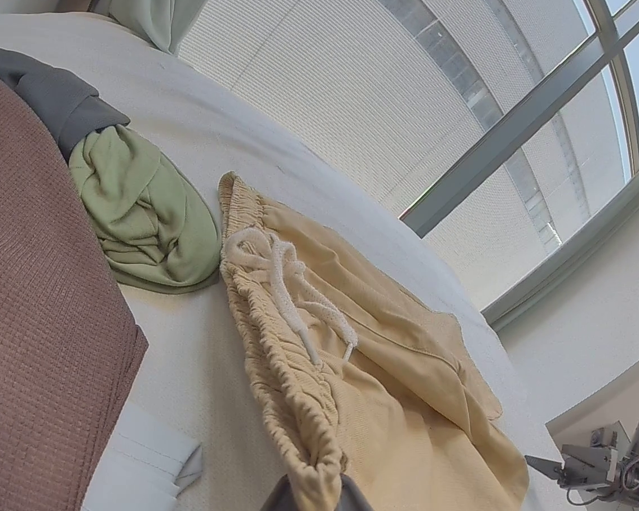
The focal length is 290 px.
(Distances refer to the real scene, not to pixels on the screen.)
The Euclidean distance from the spot at (163,313) to the spot at (183,366) measures 35mm.
The z-distance from the camera to the spot at (163,313) is 148mm.
The distance between the lens and the spot at (426,213) is 1399mm.
Given the spot at (183,366) and the spot at (358,110), the farther one from the lens is the spot at (358,110).
